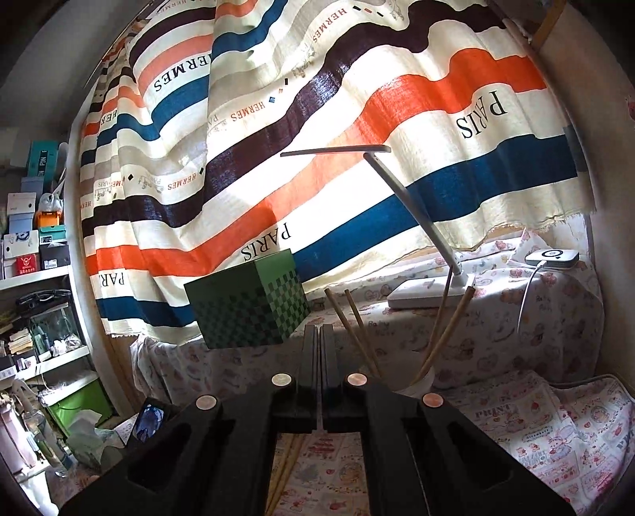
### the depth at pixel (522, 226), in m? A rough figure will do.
Close to 0.25 m.

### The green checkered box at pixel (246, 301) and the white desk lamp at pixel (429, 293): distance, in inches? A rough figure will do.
Estimated: 11 in.

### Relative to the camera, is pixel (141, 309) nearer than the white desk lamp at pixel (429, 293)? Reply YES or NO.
NO

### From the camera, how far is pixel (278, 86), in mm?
Close to 412 mm.

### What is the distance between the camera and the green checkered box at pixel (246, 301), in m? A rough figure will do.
Estimated at 0.36 m.

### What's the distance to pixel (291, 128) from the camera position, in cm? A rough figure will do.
Around 44 cm.

